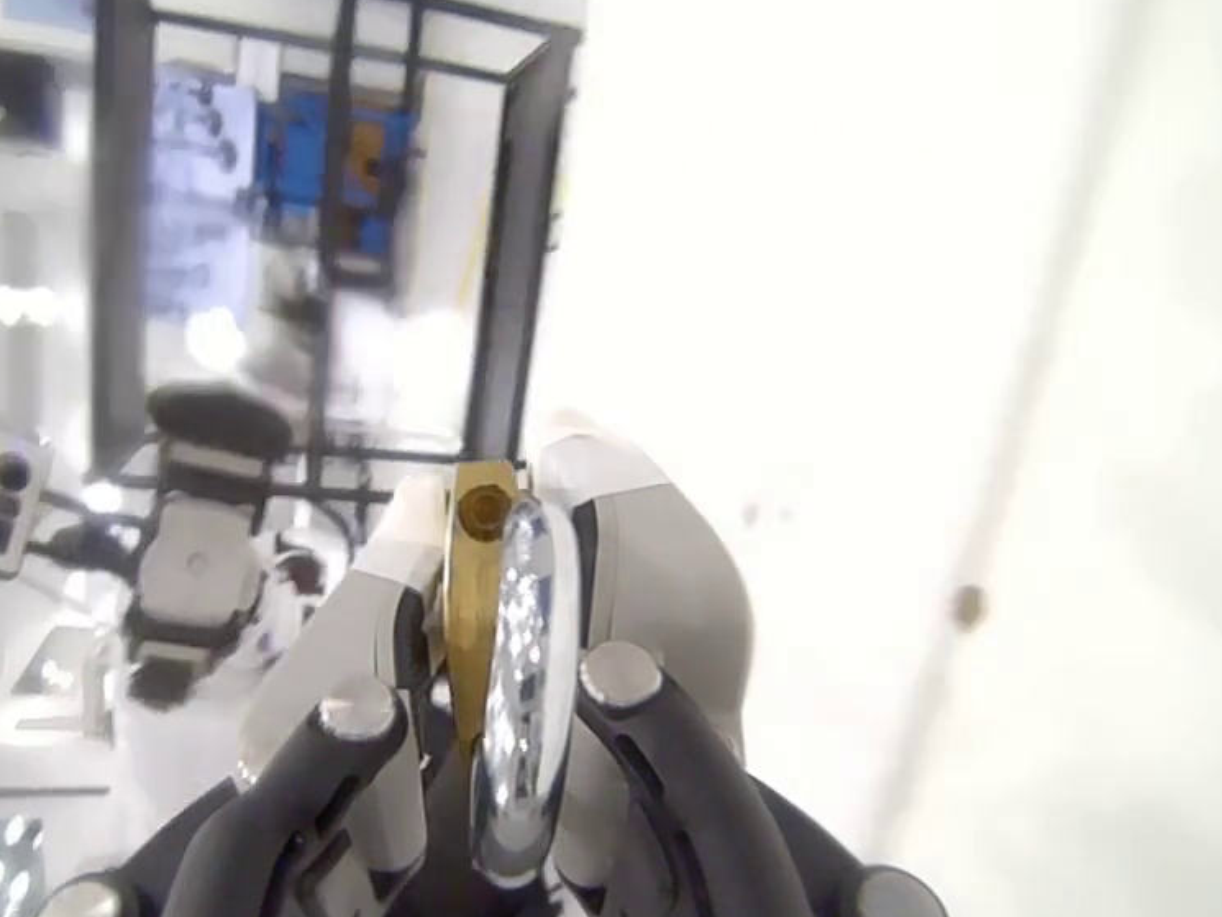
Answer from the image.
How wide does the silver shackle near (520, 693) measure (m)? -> 0.010 m
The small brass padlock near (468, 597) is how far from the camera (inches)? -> 4.0 in
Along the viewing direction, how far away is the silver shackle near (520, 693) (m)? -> 0.088 m
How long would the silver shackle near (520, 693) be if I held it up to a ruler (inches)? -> 1.8 in
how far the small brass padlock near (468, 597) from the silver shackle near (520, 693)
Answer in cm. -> 1.7 cm
